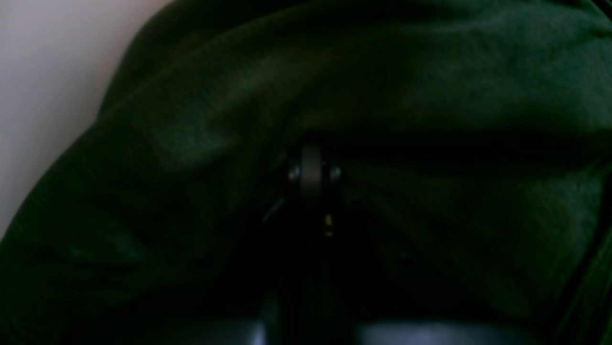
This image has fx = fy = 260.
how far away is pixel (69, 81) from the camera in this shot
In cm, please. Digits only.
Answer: 9.5
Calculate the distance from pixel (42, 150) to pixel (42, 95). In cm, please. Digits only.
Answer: 2.0
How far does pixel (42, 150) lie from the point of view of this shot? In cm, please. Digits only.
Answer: 9.3
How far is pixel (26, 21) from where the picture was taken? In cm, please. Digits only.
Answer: 9.4
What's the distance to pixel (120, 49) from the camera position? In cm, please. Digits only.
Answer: 9.6
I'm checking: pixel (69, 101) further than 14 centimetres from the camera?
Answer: nope
